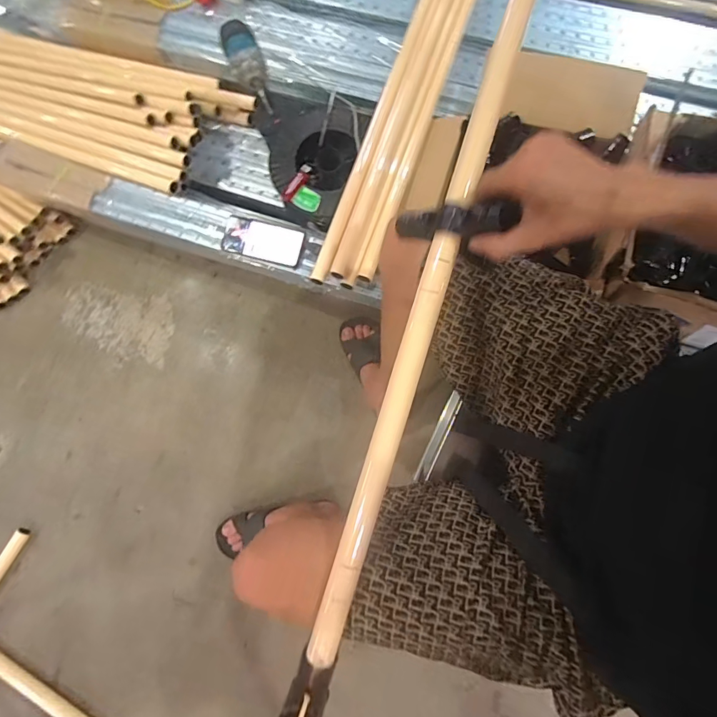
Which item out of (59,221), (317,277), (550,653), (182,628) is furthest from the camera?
(59,221)

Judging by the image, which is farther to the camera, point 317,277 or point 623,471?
point 317,277

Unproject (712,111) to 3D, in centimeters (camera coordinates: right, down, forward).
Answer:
(84.0, -58.6, 93.6)

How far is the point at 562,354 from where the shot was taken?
46.9 cm

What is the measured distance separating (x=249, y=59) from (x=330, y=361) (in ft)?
1.971

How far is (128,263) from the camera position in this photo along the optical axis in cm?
107.0

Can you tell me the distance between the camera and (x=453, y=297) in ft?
1.666

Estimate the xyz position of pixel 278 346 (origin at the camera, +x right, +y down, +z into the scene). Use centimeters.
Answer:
(-17.9, -3.2, 100.0)

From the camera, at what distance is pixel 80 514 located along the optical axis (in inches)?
39.18

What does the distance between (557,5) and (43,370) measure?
1467mm

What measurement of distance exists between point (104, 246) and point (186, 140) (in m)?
0.366

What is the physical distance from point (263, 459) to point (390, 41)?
100.0 cm

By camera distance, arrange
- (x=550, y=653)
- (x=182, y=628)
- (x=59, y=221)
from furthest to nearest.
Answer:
(x=59, y=221) > (x=182, y=628) > (x=550, y=653)

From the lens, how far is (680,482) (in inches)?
15.80

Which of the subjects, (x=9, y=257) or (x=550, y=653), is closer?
(x=550, y=653)

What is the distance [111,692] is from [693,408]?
3.731ft

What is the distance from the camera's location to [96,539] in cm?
98.5

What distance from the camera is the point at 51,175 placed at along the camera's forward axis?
37.22 inches

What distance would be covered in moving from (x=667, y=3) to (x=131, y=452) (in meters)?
1.666

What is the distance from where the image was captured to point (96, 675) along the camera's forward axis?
938mm

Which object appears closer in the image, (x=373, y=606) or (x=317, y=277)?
(x=373, y=606)

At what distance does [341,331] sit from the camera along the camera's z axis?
982 millimetres

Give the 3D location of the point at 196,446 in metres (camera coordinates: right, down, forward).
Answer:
(-0.342, 0.184, 0.963)
